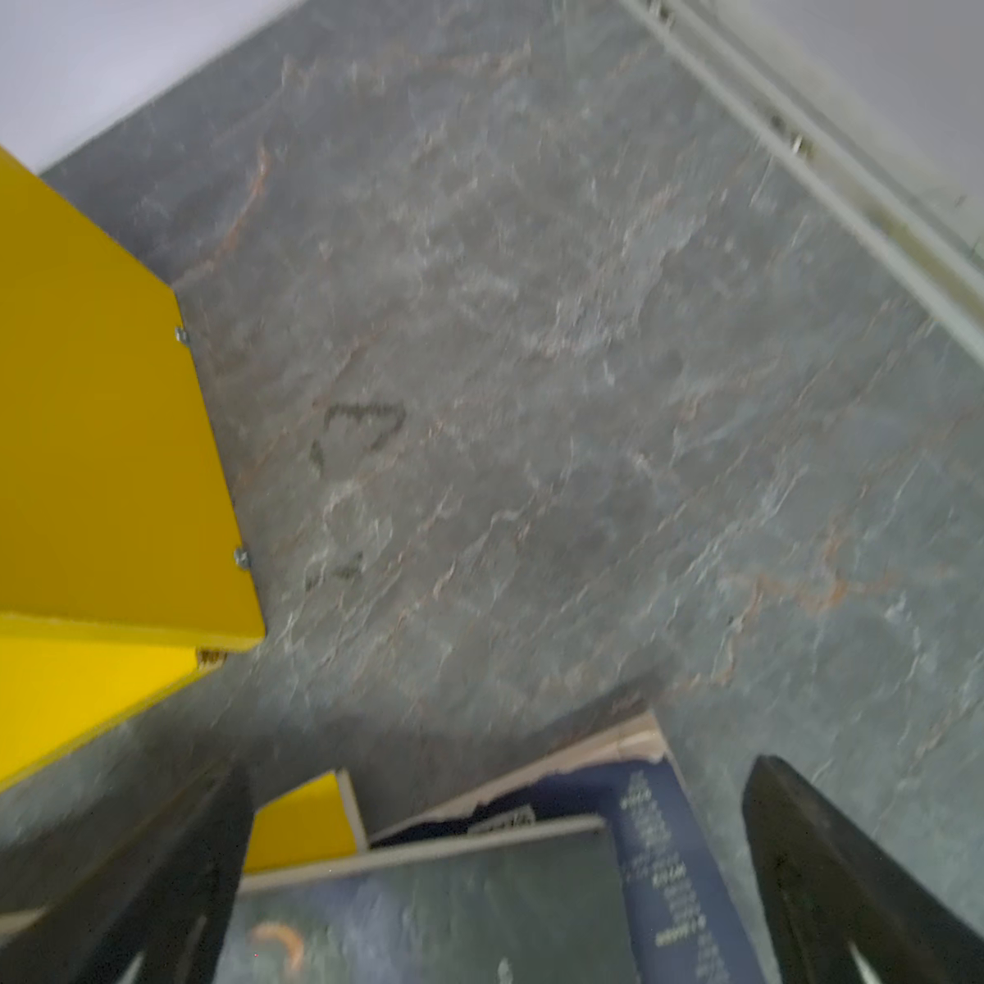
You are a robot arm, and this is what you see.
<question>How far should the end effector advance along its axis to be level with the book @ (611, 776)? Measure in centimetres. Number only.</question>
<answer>6</answer>
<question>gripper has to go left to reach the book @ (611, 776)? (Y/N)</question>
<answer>N</answer>
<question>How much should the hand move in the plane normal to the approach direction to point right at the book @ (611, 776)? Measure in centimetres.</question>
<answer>right: 4, then down: 8</answer>
